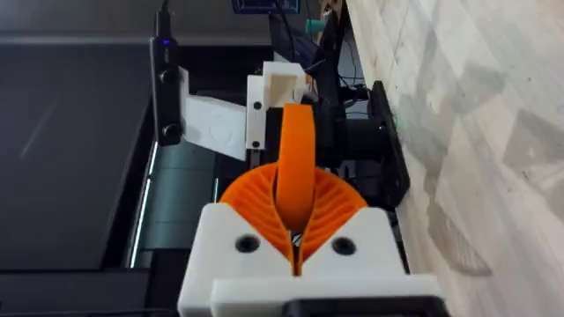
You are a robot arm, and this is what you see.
Relative to the camera, the surface at (110, 88) sits at a depth of 305 cm.
Relative to the camera, the surface at (405, 25) sits at a depth of 41 cm.
Of the pair the surface at (22, 120) and the surface at (101, 55), the one farther out is the surface at (101, 55).
By my estimate, the surface at (66, 217) is 240 cm from the camera.
Of the surface at (406, 177) and the surface at (220, 77), the one in front from the camera's view is the surface at (406, 177).
The vector from the surface at (220, 77) to the surface at (66, 217) has a length of 187 cm.
